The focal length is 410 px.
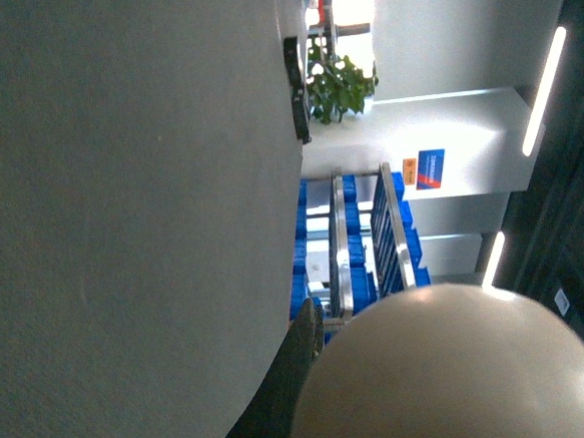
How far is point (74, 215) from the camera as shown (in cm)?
23.5

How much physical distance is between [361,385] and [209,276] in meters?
0.389

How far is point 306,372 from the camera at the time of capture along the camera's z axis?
81mm

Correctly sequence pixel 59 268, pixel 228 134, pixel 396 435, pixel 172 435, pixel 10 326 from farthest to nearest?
pixel 228 134, pixel 172 435, pixel 59 268, pixel 10 326, pixel 396 435

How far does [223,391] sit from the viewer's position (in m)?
0.453

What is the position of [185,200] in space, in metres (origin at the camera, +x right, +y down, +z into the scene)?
(-0.103, -0.018, 0.397)

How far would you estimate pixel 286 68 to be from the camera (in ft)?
4.074

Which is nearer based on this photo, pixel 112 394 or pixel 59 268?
pixel 59 268

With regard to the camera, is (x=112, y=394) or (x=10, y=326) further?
(x=112, y=394)

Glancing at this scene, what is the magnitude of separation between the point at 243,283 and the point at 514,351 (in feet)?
1.725

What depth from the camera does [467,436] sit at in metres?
0.060

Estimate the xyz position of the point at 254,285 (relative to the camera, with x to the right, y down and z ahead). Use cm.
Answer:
(-5.8, 10.4, 63.7)

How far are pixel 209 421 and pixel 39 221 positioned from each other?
28.6 cm

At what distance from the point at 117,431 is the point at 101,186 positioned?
156 millimetres

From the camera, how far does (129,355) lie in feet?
0.908

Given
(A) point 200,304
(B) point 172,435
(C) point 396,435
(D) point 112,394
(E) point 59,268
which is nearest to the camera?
(C) point 396,435

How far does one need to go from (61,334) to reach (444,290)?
0.686 feet

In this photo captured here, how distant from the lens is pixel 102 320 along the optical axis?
0.821ft

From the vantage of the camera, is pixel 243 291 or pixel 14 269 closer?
pixel 14 269

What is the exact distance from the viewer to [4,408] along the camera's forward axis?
0.181 metres

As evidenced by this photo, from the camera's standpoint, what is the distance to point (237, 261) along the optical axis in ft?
1.837

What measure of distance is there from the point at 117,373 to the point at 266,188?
560 mm

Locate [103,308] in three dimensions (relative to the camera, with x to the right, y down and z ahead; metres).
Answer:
(-0.116, 0.055, 0.252)
